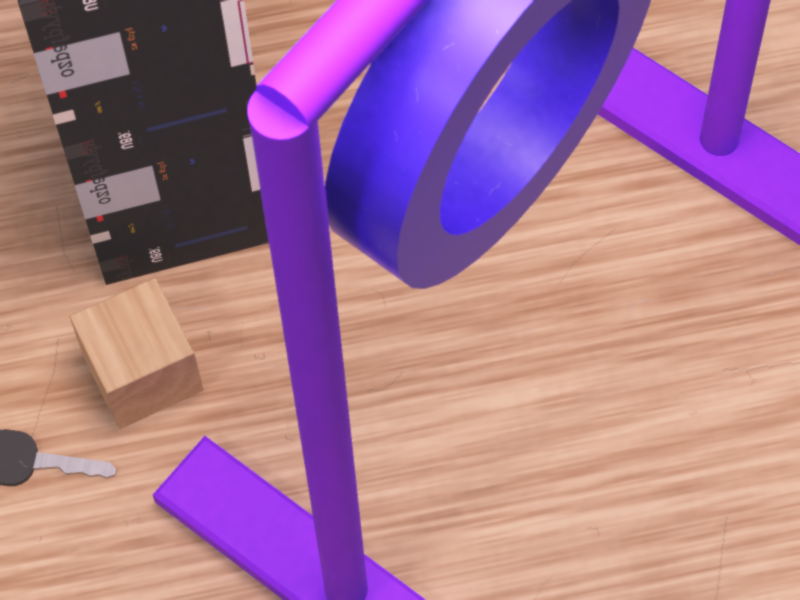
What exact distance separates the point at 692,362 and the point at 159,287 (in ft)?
0.671

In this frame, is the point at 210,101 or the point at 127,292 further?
the point at 127,292

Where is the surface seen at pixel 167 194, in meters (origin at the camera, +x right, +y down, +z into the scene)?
(-0.086, -0.039, 0.843)

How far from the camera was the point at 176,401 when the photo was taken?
34.17 inches

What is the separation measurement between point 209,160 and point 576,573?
20.2 centimetres

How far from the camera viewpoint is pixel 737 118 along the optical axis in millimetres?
873

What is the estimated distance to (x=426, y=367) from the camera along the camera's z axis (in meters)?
0.874

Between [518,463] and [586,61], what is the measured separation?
265mm

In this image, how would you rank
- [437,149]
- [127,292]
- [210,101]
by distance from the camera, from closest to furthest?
[437,149] < [210,101] < [127,292]

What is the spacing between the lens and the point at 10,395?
0.873m

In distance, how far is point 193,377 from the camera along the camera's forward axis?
85.7 cm

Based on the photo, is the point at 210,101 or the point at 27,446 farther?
the point at 27,446

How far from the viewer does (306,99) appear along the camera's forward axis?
0.513 meters

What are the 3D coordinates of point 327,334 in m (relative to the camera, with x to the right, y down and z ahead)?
(-0.019, 0.009, 0.614)

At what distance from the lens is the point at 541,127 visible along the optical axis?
631 millimetres

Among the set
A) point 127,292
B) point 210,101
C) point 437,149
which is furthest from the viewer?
point 127,292

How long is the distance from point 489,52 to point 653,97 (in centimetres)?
37.9

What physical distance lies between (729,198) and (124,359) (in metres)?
0.247

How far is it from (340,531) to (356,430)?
0.391 feet

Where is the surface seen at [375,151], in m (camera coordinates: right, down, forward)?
(-0.006, -0.036, 0.555)

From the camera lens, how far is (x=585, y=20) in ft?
2.022

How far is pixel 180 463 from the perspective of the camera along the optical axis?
848 millimetres
